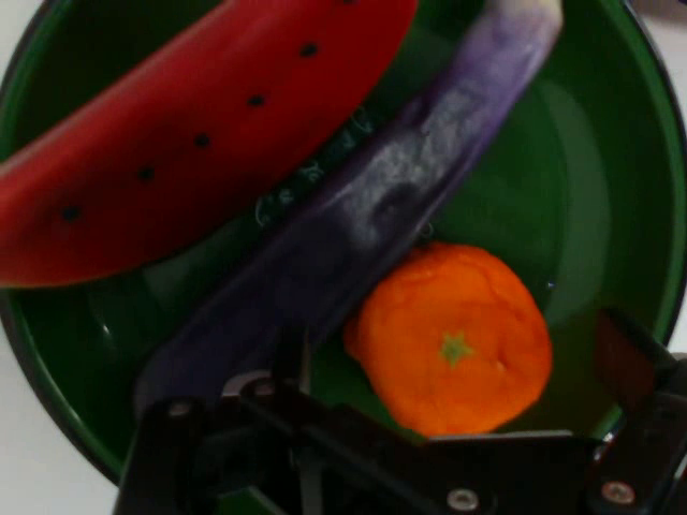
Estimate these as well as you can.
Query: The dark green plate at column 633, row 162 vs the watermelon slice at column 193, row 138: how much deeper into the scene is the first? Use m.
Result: 0.040 m
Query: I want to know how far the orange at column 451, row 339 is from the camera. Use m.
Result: 0.191 m
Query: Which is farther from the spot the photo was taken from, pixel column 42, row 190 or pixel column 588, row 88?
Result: pixel column 588, row 88
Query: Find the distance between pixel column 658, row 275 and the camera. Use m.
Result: 0.214 m
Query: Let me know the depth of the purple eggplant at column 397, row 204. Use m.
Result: 0.200 m
